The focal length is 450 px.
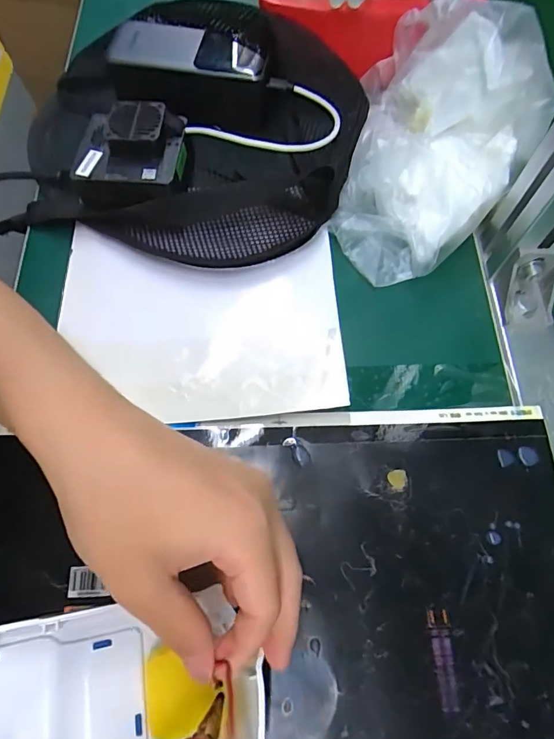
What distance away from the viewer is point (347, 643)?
0.811 ft

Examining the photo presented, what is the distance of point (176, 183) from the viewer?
13.08 inches

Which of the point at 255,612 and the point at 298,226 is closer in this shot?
the point at 255,612

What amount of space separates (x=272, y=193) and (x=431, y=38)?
0.153m

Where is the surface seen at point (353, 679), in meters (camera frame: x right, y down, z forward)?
(0.041, 0.166, 0.241)

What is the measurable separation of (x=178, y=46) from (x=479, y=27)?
8.79 inches

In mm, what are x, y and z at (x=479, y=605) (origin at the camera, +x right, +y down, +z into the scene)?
(115, 133, 252)

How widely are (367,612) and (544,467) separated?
0.142 metres

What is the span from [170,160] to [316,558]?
291 mm

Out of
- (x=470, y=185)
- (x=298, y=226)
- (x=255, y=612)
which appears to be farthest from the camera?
(x=298, y=226)

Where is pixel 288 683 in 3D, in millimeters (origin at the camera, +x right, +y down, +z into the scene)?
(6, 167, 240)

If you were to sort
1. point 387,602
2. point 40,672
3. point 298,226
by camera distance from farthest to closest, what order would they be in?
1. point 298,226
2. point 387,602
3. point 40,672

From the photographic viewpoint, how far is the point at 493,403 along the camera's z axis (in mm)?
298

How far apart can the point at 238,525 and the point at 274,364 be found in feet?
0.482

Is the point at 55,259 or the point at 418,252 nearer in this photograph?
the point at 418,252

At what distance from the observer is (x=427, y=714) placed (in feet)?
0.766

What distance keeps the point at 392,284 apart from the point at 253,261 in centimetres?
10.4

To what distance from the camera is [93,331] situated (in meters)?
0.323

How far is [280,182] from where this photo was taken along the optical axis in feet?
1.094

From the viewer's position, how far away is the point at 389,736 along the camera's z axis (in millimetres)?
231

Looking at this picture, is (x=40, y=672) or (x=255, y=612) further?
(x=40, y=672)

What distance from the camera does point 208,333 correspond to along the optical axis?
1.039 ft

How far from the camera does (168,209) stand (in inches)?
13.44
